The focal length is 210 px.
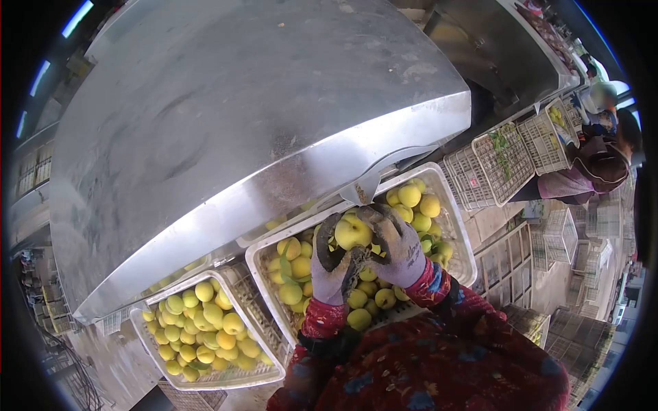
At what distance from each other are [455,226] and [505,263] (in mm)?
1733

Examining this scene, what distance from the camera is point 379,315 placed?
54.7cm

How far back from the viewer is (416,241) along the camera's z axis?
0.279m

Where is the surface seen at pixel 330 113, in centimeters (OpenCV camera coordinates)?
(0.0, -8.3, 16.0)

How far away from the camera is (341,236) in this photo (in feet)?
0.992

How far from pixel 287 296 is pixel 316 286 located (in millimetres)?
218

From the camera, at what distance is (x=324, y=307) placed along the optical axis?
292mm

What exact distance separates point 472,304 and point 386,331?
0.208 m

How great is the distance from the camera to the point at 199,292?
518 mm

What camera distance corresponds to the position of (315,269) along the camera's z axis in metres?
0.309

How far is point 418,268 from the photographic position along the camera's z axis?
28.3 cm

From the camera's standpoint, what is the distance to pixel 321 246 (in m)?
0.317

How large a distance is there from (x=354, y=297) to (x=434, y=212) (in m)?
0.316

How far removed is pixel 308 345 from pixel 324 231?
0.633 feet

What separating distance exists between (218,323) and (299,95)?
0.616 m

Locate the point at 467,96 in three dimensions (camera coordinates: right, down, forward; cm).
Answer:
(16.0, -13.7, 17.9)

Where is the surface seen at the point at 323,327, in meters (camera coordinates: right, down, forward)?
(-0.012, 0.176, 0.294)

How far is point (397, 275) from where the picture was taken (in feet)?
0.931
